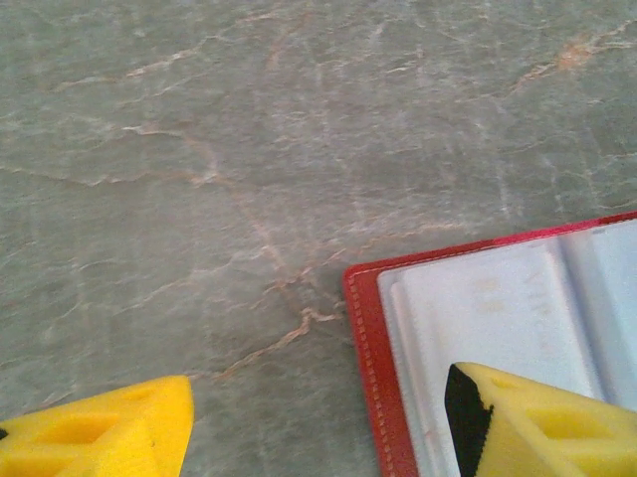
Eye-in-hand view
**Question:** How far from the camera would you say point [236, 419] is? No need to be exact. Spell it out.
**Answer:** fourteen centimetres

**Question:** depth from camera for point [121, 462]
No need to be exact. Spell it out.
**Answer:** six centimetres

**Question:** Estimate how far from the lens point [313, 182] is. No need to be exact. Spell it out.
**Answer:** fifteen centimetres

**Question:** I need to know if point [289, 272] is closer than 6.6 centimetres to the camera. Reply YES or NO.
**Answer:** NO

